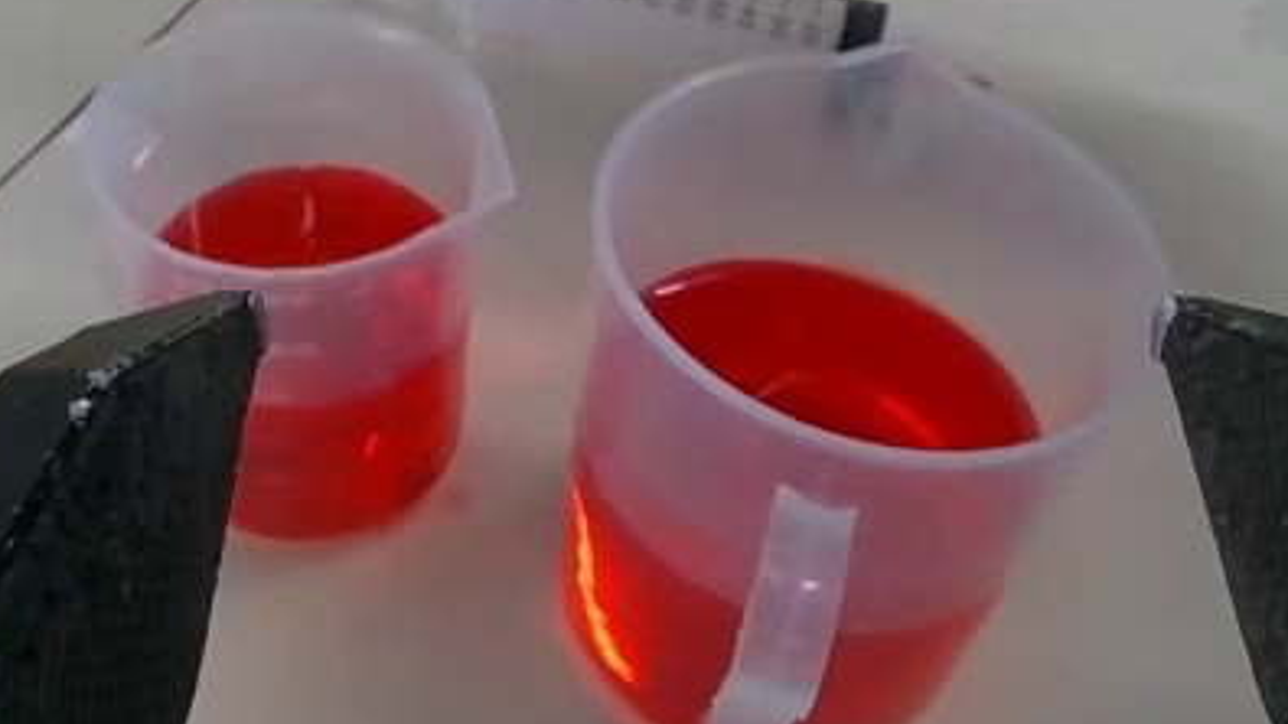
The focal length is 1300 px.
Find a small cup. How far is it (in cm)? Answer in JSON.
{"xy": [298, 298], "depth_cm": 21.6}
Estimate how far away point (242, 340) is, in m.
0.095
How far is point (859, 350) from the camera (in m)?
0.256
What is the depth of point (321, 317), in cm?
22.0
